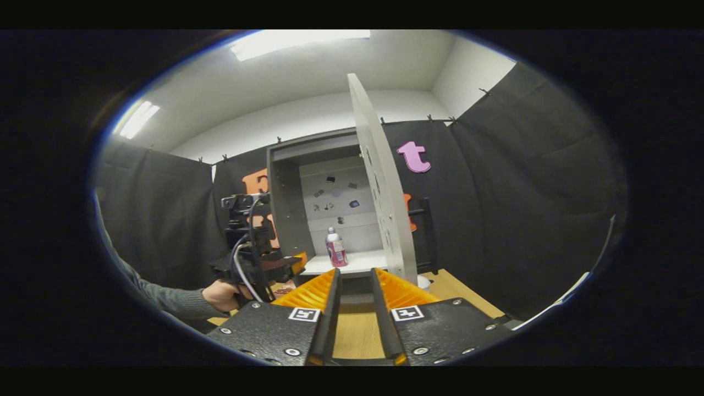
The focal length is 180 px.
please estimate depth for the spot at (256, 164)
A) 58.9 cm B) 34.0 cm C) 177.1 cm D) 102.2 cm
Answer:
D)
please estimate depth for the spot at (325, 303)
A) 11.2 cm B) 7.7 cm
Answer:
B)
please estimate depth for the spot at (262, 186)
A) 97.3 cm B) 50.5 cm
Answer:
A)
